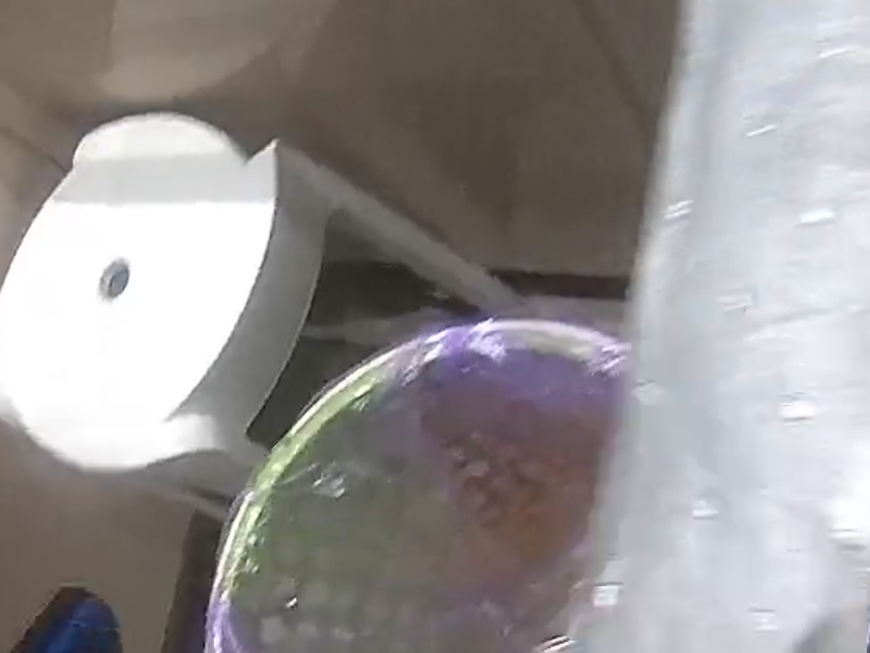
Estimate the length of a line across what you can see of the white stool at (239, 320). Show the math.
Real span ≈ 26.5 cm
Opposite edges: (143, 478), (330, 172)
Span in the image = √((330 - 143)² + (478 - 172)²) = 359 px
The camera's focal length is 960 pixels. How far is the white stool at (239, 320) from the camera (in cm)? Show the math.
Depth = focal length · real span / span in the image = 960 · 26.5 / 359 = 70.9 cm
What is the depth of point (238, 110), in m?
0.72
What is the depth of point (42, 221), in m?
0.75
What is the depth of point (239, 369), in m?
0.65
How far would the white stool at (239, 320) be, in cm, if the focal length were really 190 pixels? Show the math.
Depth = focal length · real span / span in the image = 190 · 26.5 / 359 = 14.0 cm
